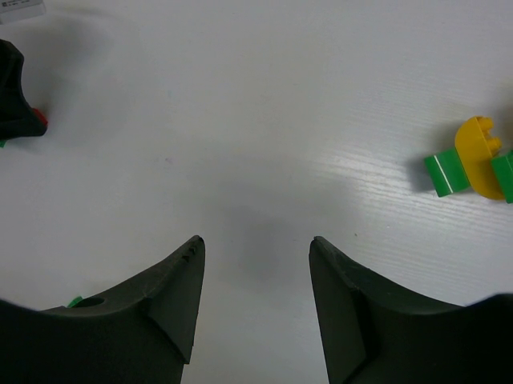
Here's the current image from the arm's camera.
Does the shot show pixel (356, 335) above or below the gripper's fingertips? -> In the shot, pixel (356, 335) is below the gripper's fingertips.
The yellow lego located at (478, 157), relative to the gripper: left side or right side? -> I'd say right.
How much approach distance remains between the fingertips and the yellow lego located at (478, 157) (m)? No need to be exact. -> Around 0.08 m forward.
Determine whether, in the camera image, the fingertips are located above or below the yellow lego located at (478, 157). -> In the camera image, the fingertips are below the yellow lego located at (478, 157).
